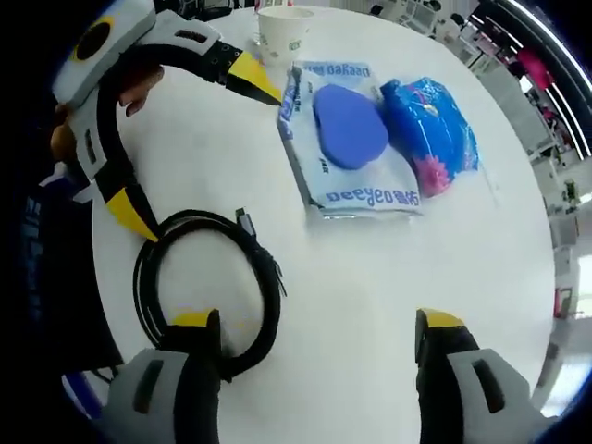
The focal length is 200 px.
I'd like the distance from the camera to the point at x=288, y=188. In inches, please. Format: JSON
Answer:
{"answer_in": 6.4}
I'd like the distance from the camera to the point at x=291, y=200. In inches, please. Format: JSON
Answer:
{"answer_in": 6.3}
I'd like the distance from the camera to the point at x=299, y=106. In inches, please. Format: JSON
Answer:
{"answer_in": 6.9}
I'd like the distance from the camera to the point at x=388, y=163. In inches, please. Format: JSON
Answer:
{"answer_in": 6.8}
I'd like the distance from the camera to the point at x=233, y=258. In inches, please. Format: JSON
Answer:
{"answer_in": 5.6}
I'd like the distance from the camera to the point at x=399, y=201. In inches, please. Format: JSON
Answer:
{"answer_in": 6.1}
